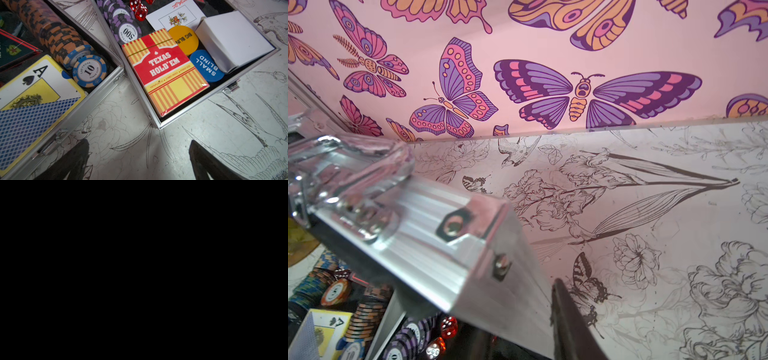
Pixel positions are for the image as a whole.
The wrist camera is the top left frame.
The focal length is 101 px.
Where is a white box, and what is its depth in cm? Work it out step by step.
Pixel: (233, 39)
Endpoints: (218, 15), (249, 61)
Apparent span = sqrt((249 - 218)**2 + (61 - 15)**2) = 55 px
Real span ~ 7.1 cm
Distance = focal length * real span / apparent span = 101 * 7.1 / 55 = 13.0 cm
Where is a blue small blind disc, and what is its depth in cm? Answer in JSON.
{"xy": [205, 67], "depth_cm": 13.4}
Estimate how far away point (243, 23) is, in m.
0.139
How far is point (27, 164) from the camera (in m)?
0.091
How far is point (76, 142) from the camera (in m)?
0.120
